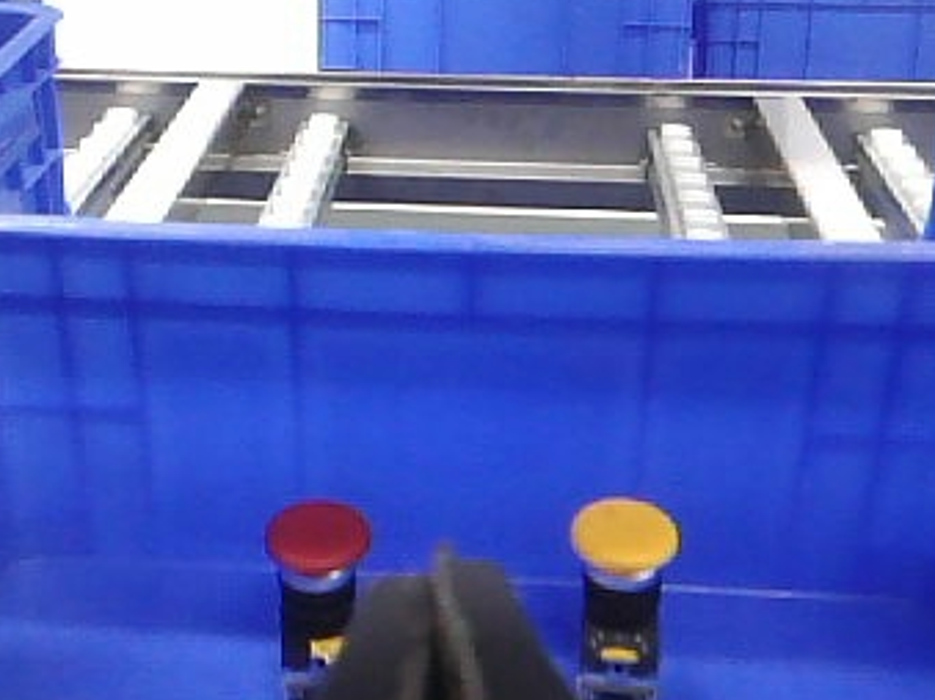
- The yellow button @ (621, 538) width?
- Roughly 3.9 cm.
- I'd like to know the width of the red button @ (315, 538).
- I'd say 3.8 cm.
- I'm trying to figure out if the red button @ (315, 538) or the crate @ (401, 9) is closer to the camera. Which?
- That would be the red button.
- need distance the crate @ (401, 9) to the yellow button @ (621, 538)
- Somewhere around 111.4 cm.
